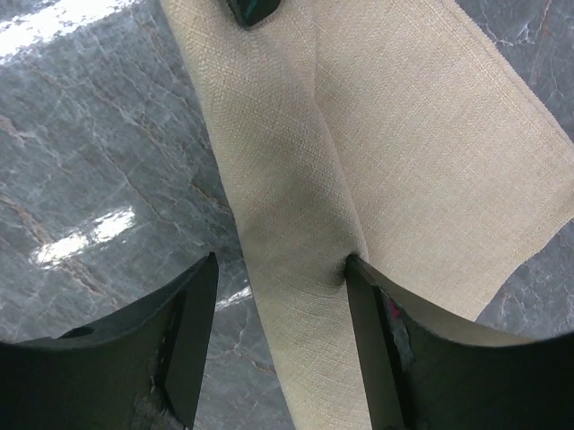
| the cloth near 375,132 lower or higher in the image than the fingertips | higher |
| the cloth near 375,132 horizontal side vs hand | right |
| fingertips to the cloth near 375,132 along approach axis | 4.7 cm |
